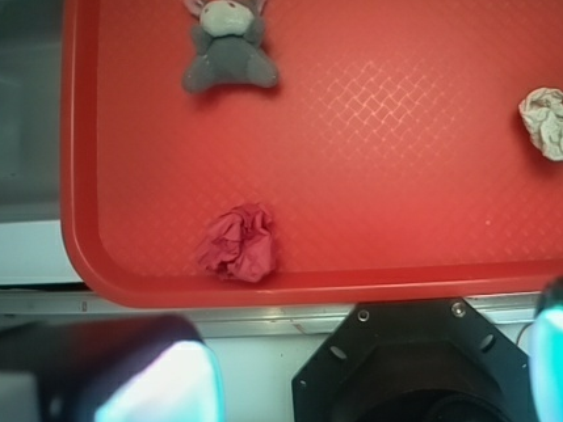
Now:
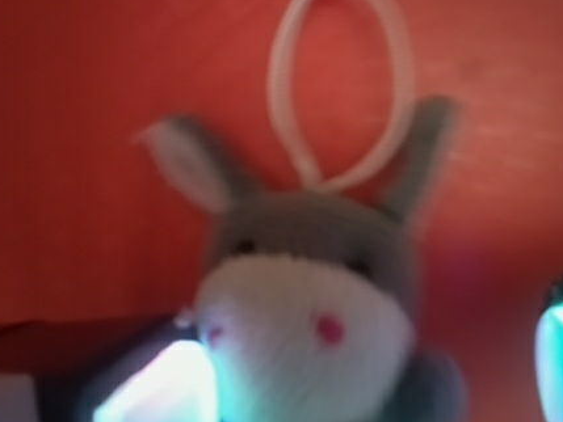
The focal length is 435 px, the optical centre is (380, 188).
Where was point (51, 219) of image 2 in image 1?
[152, 38]
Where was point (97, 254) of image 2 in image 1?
[169, 46]
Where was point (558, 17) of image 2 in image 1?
out of view
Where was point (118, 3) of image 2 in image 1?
out of view
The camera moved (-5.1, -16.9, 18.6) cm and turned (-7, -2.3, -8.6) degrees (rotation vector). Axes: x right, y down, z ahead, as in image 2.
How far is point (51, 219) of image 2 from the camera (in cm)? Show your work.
Same point in image 1: (152, 38)
Lens distortion: too large to triangulate
Depth by eye ≈ 9.7 cm
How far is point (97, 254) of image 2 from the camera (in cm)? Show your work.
Same point in image 1: (169, 46)
Lens distortion: too large to triangulate
Depth by eye ≈ 9.7 cm
